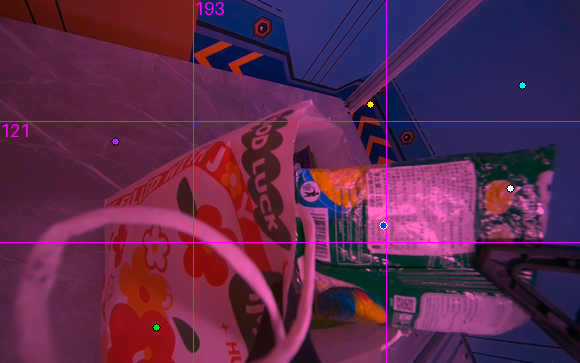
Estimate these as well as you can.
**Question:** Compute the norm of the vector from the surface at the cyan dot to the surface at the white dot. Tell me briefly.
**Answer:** About 60.2 centimeters, straight-line.

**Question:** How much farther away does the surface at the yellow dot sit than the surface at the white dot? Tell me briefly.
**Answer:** Just about 65.0 centimeters.

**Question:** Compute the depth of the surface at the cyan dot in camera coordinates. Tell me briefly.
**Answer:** The depth is 47.2 centimeters.

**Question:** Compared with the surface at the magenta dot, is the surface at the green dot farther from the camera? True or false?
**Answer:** false

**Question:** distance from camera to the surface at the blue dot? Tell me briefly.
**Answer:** I'd say 12.0 centimeters.

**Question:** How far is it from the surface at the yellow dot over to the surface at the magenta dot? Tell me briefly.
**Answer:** About 76.6 centimeters apart.

